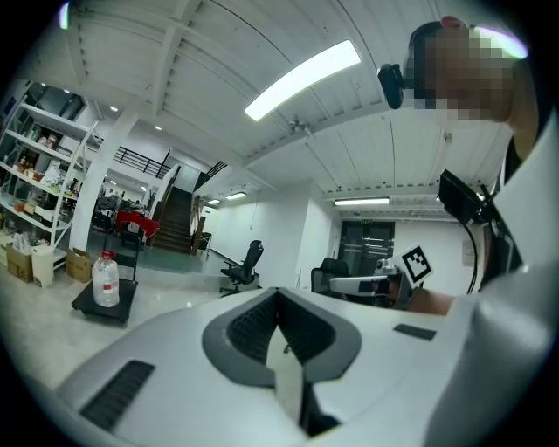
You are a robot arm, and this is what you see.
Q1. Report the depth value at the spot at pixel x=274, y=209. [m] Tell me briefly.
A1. Maybe 3.50 meters.

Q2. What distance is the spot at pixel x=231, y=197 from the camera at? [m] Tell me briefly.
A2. Roughly 4.33 meters.

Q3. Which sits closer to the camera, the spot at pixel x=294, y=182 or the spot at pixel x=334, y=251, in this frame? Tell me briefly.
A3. That's the spot at pixel x=294, y=182.

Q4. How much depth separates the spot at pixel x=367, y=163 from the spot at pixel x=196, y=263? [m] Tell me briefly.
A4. Estimated 1.00 meters.

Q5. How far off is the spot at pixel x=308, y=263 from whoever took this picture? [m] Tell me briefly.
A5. About 2.94 meters from the camera.

